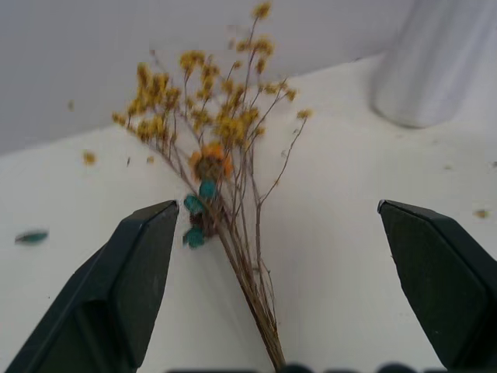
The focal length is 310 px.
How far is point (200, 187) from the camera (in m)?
0.242
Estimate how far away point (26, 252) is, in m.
0.230
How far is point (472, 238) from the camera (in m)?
0.071
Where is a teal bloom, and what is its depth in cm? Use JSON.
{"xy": [194, 237], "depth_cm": 22.4}
